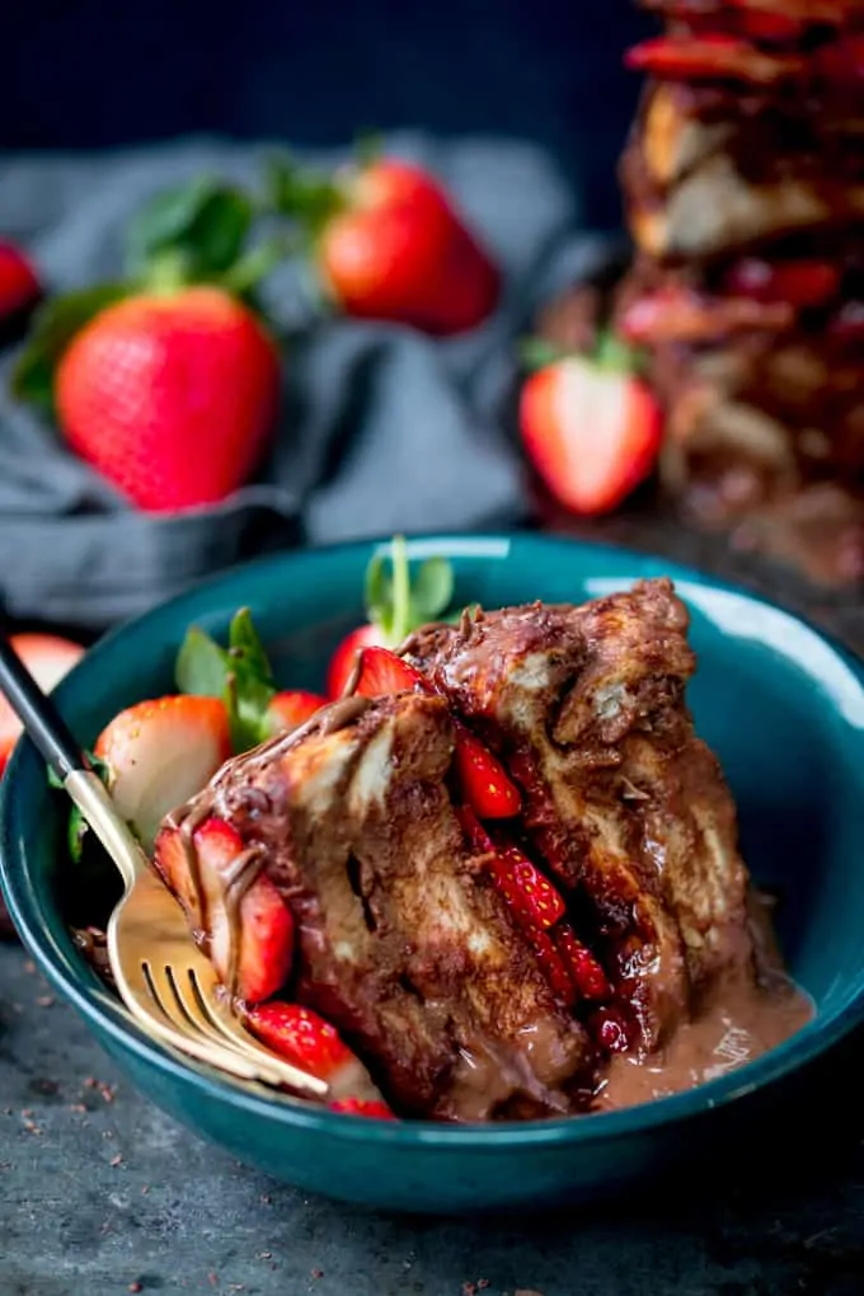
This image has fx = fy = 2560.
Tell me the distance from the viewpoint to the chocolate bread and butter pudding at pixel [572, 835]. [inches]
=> It's 14.4in away.
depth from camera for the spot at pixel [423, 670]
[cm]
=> Somewhere near 37.1cm.
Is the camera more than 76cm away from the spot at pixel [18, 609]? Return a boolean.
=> False
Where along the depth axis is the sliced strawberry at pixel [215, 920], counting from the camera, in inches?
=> It's roughly 13.5in from the lens.
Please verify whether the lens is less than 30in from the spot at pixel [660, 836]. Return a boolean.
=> True
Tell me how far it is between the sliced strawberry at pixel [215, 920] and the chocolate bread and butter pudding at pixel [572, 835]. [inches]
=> About 2.2in apart.
